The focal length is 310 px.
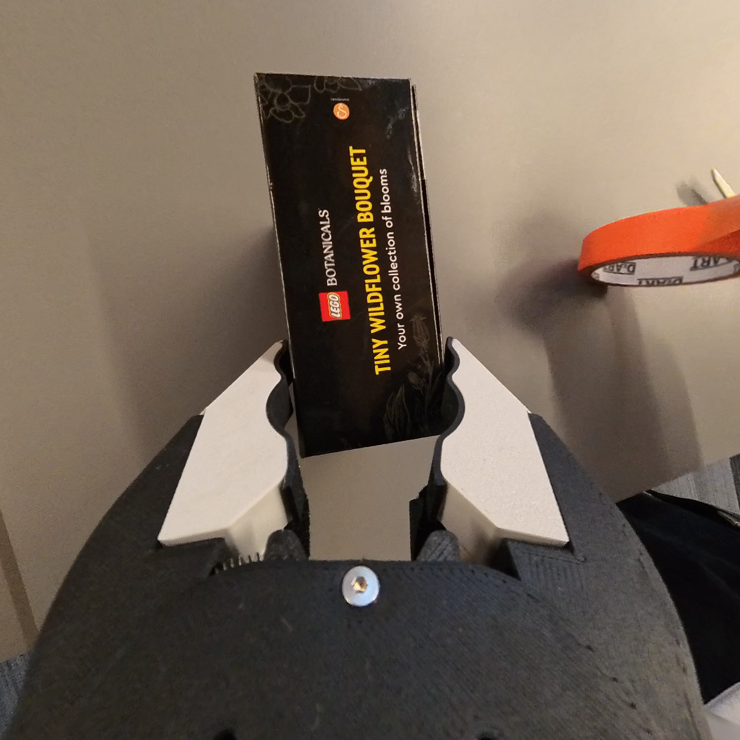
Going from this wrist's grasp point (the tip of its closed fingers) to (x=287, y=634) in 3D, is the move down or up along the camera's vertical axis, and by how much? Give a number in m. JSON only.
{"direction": "down", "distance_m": 0.053}

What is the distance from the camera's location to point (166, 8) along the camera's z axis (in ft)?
0.655

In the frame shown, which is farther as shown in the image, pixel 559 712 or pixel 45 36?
pixel 45 36

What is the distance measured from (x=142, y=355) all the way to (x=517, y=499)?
222 millimetres

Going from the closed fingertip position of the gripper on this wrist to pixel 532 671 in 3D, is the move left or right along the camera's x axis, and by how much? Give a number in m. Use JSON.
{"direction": "right", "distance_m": 0.022}

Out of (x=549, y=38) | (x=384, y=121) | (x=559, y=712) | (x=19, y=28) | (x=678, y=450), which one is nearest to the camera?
(x=559, y=712)

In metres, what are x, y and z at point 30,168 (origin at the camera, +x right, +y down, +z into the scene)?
(-0.202, -0.120, 0.185)

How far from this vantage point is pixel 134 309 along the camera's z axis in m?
0.196

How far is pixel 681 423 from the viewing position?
0.286 metres

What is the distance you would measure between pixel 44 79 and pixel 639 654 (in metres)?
0.349

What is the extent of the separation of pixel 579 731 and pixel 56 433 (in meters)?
0.262

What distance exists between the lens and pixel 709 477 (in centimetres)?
127.4

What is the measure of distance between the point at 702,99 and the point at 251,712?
50.6cm

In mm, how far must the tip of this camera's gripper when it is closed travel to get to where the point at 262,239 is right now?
120

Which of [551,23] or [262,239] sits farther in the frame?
[551,23]

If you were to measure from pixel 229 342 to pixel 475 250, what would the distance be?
0.195m

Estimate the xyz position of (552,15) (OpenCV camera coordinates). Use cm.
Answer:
(15.2, -29.3, 25.7)

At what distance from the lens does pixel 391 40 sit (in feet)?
0.753

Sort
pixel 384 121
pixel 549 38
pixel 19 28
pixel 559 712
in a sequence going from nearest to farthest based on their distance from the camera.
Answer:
pixel 559 712, pixel 384 121, pixel 19 28, pixel 549 38

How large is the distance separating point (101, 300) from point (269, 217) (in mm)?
117

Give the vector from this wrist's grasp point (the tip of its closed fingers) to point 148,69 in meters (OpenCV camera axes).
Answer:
(-0.140, -0.177, 0.045)

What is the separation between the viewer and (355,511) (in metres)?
0.225

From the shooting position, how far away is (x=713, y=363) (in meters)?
0.293

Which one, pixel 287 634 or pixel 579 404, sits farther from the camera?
pixel 579 404

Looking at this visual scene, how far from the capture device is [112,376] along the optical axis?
0.194 meters

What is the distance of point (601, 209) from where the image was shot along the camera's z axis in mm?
268

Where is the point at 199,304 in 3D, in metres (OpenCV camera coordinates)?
(-0.112, -0.043, 0.204)
